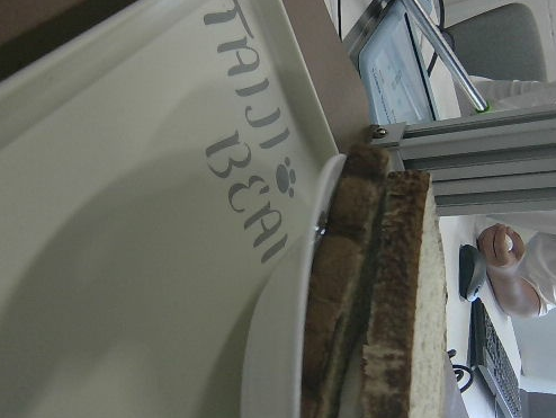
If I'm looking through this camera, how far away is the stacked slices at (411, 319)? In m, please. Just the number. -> 0.152
